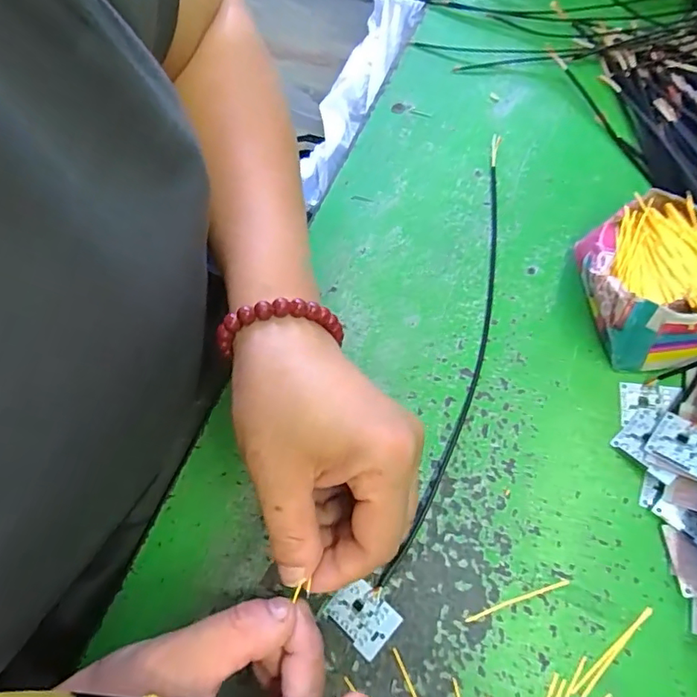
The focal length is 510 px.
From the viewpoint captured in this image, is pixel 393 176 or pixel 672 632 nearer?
pixel 672 632

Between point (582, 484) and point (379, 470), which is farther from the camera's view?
point (582, 484)

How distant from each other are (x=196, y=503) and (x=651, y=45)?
1.337 ft

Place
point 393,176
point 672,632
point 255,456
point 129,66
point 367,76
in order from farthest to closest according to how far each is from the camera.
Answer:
point 367,76 > point 393,176 > point 672,632 > point 255,456 > point 129,66

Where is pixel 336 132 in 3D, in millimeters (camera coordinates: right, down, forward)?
(-8, -157, 371)

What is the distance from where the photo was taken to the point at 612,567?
0.816ft

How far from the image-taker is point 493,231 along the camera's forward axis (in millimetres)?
318

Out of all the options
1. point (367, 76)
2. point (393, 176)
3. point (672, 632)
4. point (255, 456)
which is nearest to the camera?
point (255, 456)

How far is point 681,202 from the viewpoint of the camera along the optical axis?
10.98 inches

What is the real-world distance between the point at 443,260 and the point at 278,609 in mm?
212

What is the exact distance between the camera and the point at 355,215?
1.088ft

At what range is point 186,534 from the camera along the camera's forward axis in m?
0.273

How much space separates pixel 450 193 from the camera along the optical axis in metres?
0.330

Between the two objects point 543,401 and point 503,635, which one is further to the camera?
point 543,401

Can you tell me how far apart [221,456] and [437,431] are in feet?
0.397

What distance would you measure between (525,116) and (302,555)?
1.020 ft

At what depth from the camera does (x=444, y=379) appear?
287 millimetres

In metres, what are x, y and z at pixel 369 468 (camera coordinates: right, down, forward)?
(0.008, 0.046, 0.195)

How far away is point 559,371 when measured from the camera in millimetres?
283

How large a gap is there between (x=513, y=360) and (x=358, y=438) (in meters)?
0.131

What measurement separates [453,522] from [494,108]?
0.900 ft

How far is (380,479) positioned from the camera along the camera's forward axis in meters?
0.194

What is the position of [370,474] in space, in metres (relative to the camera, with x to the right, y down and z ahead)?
(0.008, 0.048, 0.195)
